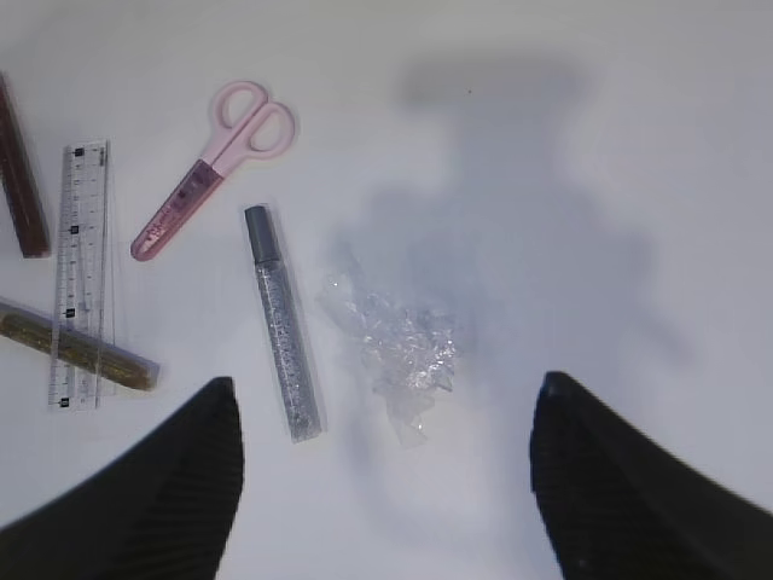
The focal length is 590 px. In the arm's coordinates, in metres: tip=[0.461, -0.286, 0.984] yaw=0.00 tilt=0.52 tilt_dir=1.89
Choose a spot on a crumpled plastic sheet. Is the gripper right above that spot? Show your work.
Crumpled plastic sheet: pixel (399, 344)
Where the gripper would land: (442, 337)
Error right in the image ~ -0.023 m
Error up in the image ~ -0.004 m
Image right, in the arm's axes = (cos(yaw), sin(yaw)) = (cos(0.00), sin(0.00)) = (1.000, 0.000)
Image up, in the arm's axes = (-sin(yaw), cos(yaw)) = (0.000, 1.000)
Move = error right * image right + error up * image up = -0.023 * (1.000, 0.000) + (-0.004) * (0.000, 1.000) = (-0.023, -0.004) m
Target = tip + move = (0.461, -0.286) + (-0.023, -0.004) = (0.438, -0.290) m
Distance to move = sqrt((-0.023)**2 + (-0.004)**2) = 0.023 m
Lined up (within 0.02 m)? 0.023 >= 0.02, so no
